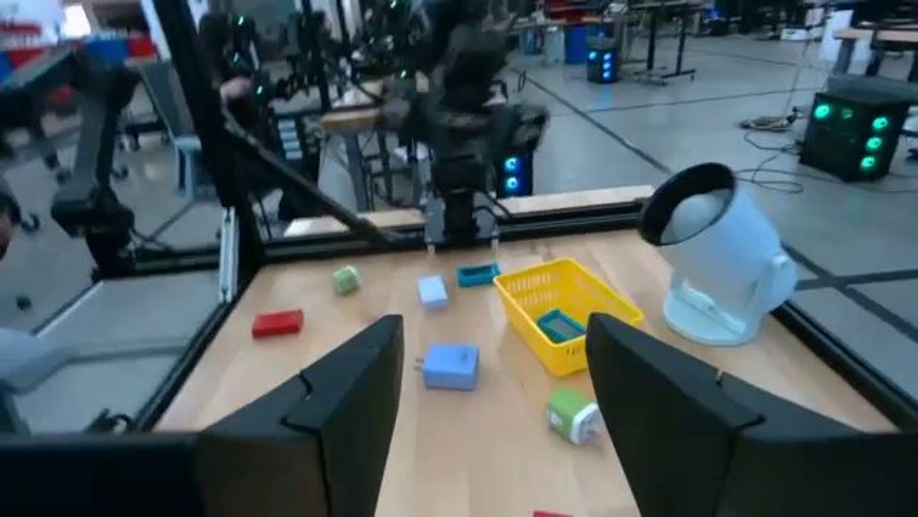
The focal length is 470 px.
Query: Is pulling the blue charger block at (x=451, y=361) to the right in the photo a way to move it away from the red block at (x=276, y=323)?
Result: yes
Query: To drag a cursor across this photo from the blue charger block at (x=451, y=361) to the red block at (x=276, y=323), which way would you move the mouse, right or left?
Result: left
